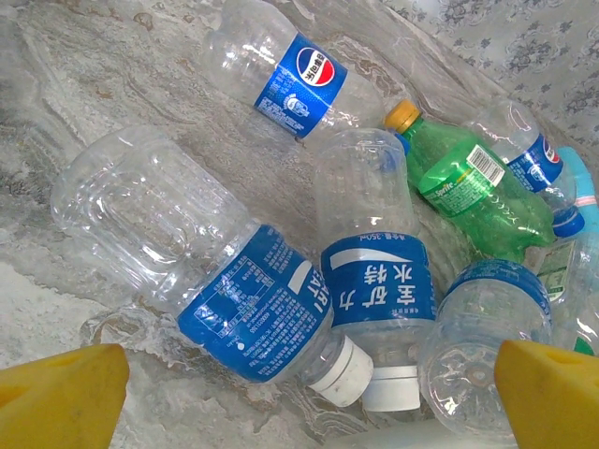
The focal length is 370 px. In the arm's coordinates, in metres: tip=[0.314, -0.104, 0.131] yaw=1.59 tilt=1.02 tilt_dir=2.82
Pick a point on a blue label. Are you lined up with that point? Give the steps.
Blue label: at (265, 304)
Spot straight below the gripper: (200, 388)
Offset right in the picture ~ 0.008 m
Offset up in the picture ~ 0.029 m
Picture right, in the arm's axes = (cos(yaw), sin(yaw)) = (cos(1.59), sin(1.59)) = (-0.019, 1.000)
Picture up, in the arm's axes = (-sin(yaw), cos(yaw)) = (-1.000, -0.019)
Move = offset right * picture right + offset up * picture up = 0.008 * (-0.019, 1.000) + 0.029 * (-1.000, -0.019) = (-0.029, 0.007) m
Target = tip + move = (0.314, -0.104) + (-0.029, 0.007) = (0.285, -0.097) m
Length of the move = sqrt((-0.029)**2 + 0.007**2) = 0.030 m
Lined up (within 0.02 m)? 0.030 >= 0.02, so no
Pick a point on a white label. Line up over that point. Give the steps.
White label: at (479, 158)
Spot straight below the gripper: (200, 388)
Offset right in the picture ~ 0.168 m
Offset up in the picture ~ 0.159 m
Picture right, in the arm's axes = (cos(yaw), sin(yaw)) = (cos(1.59), sin(1.59)) = (-0.019, 1.000)
Picture up, in the arm's axes = (-sin(yaw), cos(yaw)) = (-1.000, -0.019)
Move = offset right * picture right + offset up * picture up = 0.168 * (-0.019, 1.000) + 0.159 * (-1.000, -0.019) = (-0.162, 0.165) m
Target = tip + move = (0.314, -0.104) + (-0.162, 0.165) = (0.152, 0.061) m
Length of the move = sqrt((-0.162)**2 + 0.165**2) = 0.231 m
Already lined up (within 0.02 m)? 0.231 >= 0.02, so no
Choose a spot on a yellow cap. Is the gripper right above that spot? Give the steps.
Yellow cap: at (404, 114)
Spot straight below the gripper: (200, 388)
Offset right in the picture ~ 0.117 m
Offset up in the picture ~ 0.194 m
Picture right, in the arm's axes = (cos(yaw), sin(yaw)) = (cos(1.59), sin(1.59)) = (-0.019, 1.000)
Picture up, in the arm's axes = (-sin(yaw), cos(yaw)) = (-1.000, -0.019)
Move = offset right * picture right + offset up * picture up = 0.117 * (-0.019, 1.000) + 0.194 * (-1.000, -0.019) = (-0.196, 0.113) m
Target = tip + move = (0.314, -0.104) + (-0.196, 0.113) = (0.118, 0.009) m
Length of the move = sqrt((-0.196)**2 + 0.113**2) = 0.226 m
Lined up (within 0.02 m)? 0.226 >= 0.02, so no
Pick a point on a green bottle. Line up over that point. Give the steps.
Green bottle: at (460, 177)
Spot straight below the gripper: (200, 388)
Offset right in the picture ~ 0.159 m
Offset up in the picture ~ 0.146 m
Picture right, in the arm's axes = (cos(yaw), sin(yaw)) = (cos(1.59), sin(1.59)) = (-0.019, 1.000)
Picture up, in the arm's axes = (-sin(yaw), cos(yaw)) = (-1.000, -0.019)
Move = offset right * picture right + offset up * picture up = 0.159 * (-0.019, 1.000) + 0.146 * (-1.000, -0.019) = (-0.149, 0.156) m
Target = tip + move = (0.314, -0.104) + (-0.149, 0.156) = (0.165, 0.052) m
Length of the move = sqrt((-0.149)**2 + 0.156**2) = 0.216 m
Already lined up (within 0.02 m)? 0.216 >= 0.02, so no
